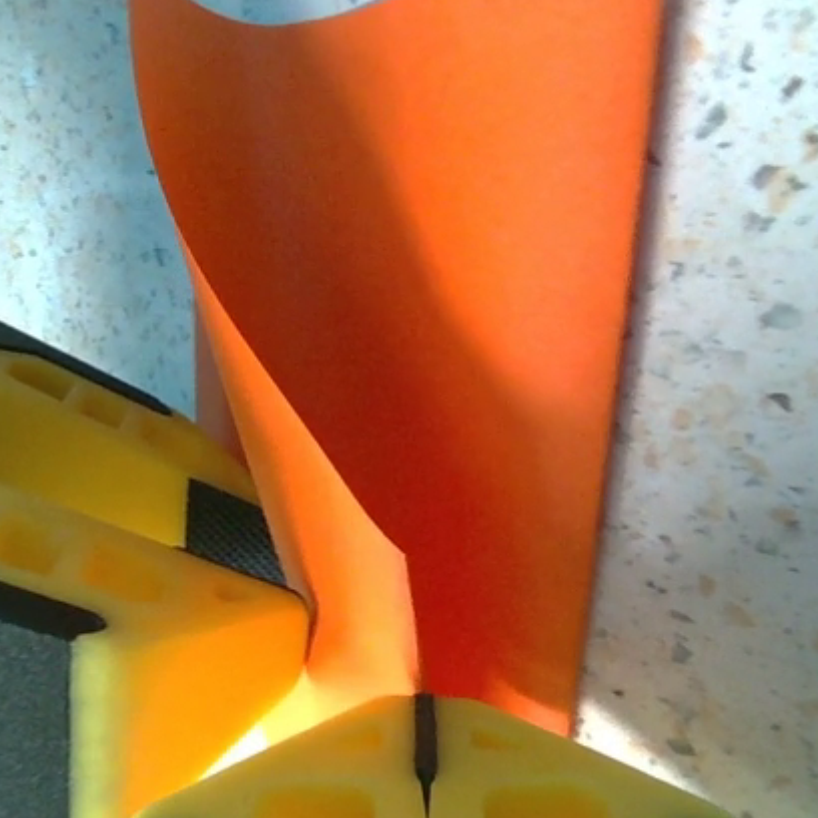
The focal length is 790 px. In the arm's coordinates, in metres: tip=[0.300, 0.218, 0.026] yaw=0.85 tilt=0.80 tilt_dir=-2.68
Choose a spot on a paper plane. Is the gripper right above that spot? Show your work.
Paper plane: at (456, 259)
Going straight down, the gripper lands at: (507, 695)
Gap right in the image ≈ -0.008 m
Gap up in the image ≈ 0.057 m
Image right, in the arm's axes = (cos(yaw), sin(yaw)) = (cos(0.85), sin(0.85)) = (0.660, 0.751)
Image up, in the arm's axes = (-sin(yaw), cos(yaw)) = (-0.751, 0.660)
Move = gap right × image right + gap up × image up = -0.008 × (0.660, 0.751) + 0.057 × (-0.751, 0.660) = (-0.048, 0.032) m
Target = tip + move = (0.300, 0.218) + (-0.048, 0.032) = (0.252, 0.250) m
Distance to move = √((-0.048)² + 0.032²) = 0.058 m
Lined up (within 0.02 m)? 0.058 ≥ 0.02, so no
